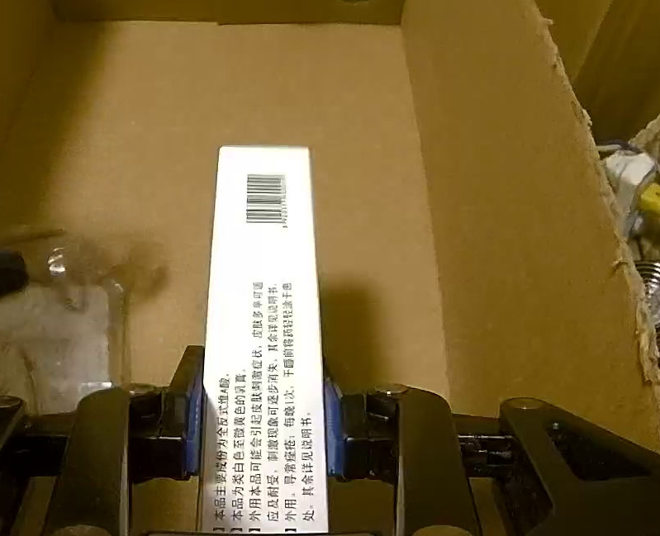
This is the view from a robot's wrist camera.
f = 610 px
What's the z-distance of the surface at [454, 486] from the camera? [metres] 0.073 m
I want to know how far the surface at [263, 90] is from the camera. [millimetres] 313 mm
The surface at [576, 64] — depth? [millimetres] 745 mm
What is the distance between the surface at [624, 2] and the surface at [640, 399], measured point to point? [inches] 28.0 in
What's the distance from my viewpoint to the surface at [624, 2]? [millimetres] 652 mm
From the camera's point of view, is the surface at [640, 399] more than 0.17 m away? nope
